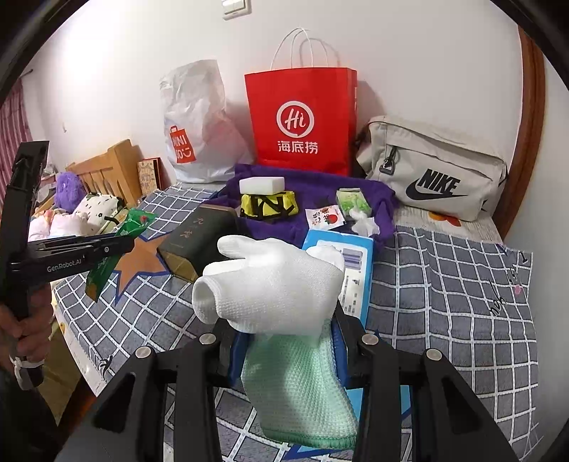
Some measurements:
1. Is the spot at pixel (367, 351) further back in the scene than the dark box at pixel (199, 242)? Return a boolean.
false
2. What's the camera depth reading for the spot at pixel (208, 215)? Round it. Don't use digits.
thirty-three centimetres
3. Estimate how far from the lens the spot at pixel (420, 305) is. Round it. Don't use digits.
twenty-four centimetres
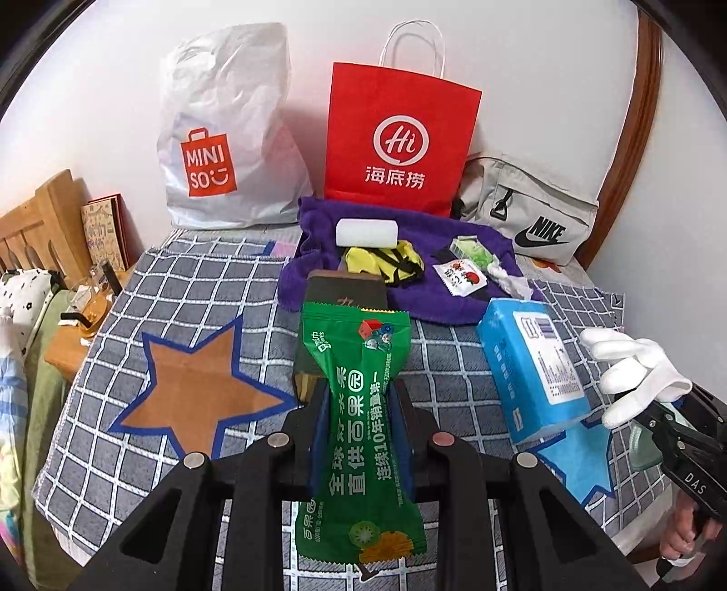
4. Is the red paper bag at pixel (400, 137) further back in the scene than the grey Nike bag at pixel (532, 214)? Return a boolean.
false
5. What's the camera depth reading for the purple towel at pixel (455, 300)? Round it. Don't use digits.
thirty-one centimetres
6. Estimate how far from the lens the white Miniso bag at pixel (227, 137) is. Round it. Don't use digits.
twenty-seven centimetres
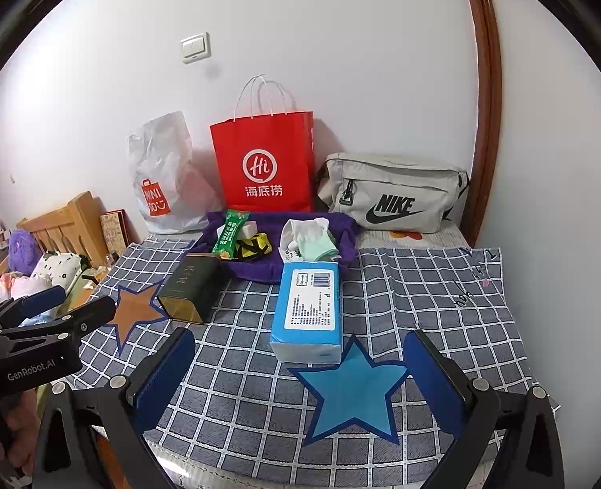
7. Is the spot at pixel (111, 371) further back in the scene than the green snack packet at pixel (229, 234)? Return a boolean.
false
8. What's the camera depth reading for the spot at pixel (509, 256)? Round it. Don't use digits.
forty-six centimetres
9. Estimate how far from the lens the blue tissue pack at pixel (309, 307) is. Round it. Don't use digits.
thirty-two centimetres
